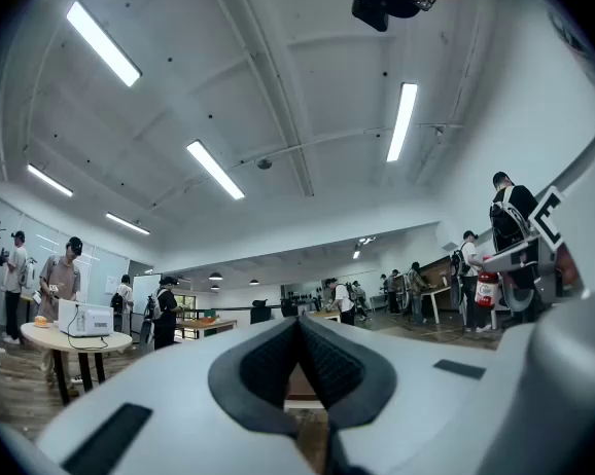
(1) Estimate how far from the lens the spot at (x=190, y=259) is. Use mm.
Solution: 3859 millimetres
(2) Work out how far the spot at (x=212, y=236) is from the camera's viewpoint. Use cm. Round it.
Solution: 391 centimetres
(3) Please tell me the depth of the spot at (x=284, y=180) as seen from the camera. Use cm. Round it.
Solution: 332 centimetres
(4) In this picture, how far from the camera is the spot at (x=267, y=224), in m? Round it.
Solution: 3.62 metres
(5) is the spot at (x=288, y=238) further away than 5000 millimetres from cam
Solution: nope
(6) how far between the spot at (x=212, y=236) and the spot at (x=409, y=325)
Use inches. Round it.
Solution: 220 inches
